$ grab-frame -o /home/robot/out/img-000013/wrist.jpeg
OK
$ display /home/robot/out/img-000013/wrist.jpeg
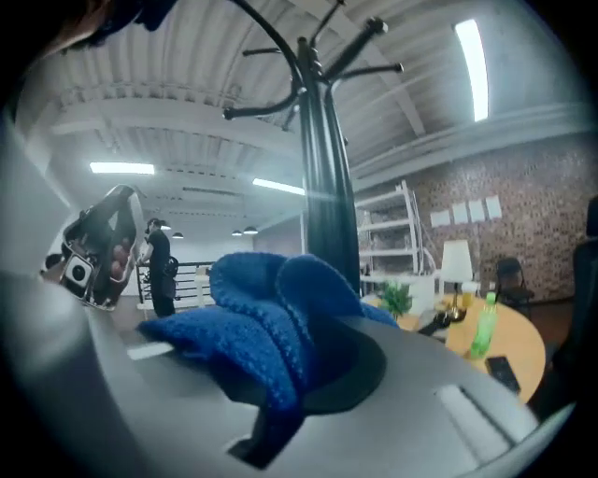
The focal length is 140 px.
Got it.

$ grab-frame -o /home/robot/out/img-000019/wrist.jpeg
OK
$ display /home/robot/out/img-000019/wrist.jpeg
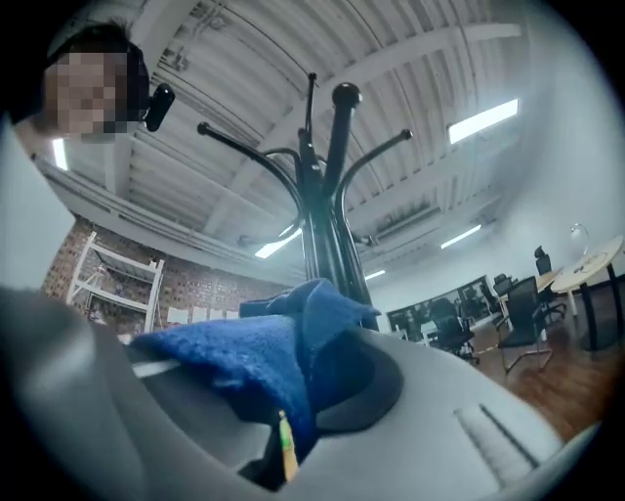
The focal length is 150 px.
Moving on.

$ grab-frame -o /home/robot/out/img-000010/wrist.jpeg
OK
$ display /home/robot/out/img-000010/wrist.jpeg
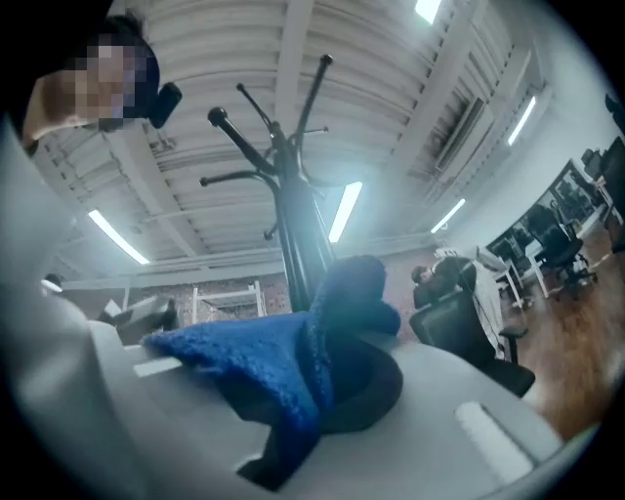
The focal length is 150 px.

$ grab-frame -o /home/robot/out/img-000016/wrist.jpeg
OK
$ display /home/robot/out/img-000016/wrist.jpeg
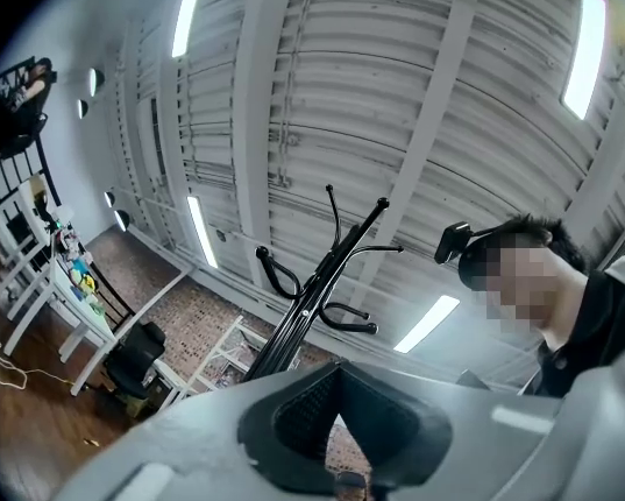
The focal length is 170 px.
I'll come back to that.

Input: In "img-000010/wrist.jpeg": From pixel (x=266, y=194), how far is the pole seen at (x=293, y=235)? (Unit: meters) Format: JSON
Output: {"result_m": 2.17}
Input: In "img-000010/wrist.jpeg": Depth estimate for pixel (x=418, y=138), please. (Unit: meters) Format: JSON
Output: {"result_m": 1.47}
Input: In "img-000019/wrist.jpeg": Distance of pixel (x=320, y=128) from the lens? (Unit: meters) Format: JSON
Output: {"result_m": 1.35}
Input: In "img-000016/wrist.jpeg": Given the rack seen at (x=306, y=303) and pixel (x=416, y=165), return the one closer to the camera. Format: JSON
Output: {"result": "rack seen at (x=306, y=303)"}
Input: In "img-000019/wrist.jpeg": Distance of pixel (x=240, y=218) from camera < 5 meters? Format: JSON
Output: {"result": true}
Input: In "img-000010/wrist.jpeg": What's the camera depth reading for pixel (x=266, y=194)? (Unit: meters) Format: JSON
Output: {"result_m": 2.05}
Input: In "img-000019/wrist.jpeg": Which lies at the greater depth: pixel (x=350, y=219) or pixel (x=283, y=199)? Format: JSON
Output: {"result": "pixel (x=350, y=219)"}
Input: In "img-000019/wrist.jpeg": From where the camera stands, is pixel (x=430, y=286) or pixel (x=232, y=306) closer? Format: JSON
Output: {"result": "pixel (x=232, y=306)"}
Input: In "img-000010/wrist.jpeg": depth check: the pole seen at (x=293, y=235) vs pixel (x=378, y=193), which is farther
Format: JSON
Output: {"result": "pixel (x=378, y=193)"}
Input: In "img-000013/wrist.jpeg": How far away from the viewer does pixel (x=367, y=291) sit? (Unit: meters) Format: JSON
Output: {"result_m": 2.75}
